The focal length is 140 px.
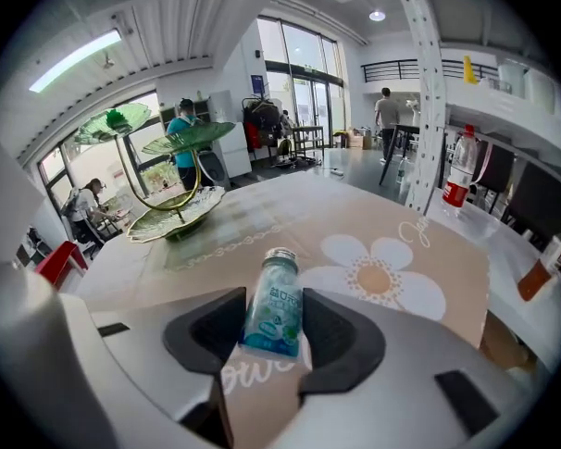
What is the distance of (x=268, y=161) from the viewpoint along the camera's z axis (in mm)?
3173

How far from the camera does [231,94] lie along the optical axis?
220.8 centimetres

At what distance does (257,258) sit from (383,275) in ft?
0.529

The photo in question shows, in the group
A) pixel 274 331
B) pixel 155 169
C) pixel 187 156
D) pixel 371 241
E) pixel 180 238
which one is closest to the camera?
pixel 274 331

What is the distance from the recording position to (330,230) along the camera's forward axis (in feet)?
0.724

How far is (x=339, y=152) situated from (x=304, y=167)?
205.9cm

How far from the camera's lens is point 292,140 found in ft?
10.815

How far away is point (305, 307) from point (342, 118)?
6.345 m

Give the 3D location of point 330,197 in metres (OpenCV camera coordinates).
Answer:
(0.119, -0.063, 0.316)

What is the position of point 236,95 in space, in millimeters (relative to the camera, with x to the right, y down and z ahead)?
(-920, -2753, 2269)

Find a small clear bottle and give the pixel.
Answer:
(273, 307)

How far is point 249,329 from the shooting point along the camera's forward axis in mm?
72

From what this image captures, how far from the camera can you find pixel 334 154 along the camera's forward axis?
11.702 feet

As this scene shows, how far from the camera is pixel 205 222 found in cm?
29.0

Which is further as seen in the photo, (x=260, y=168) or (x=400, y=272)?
(x=260, y=168)

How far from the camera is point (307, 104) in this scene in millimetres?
3514

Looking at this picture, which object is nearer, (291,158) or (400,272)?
(400,272)

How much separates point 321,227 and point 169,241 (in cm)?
30.2
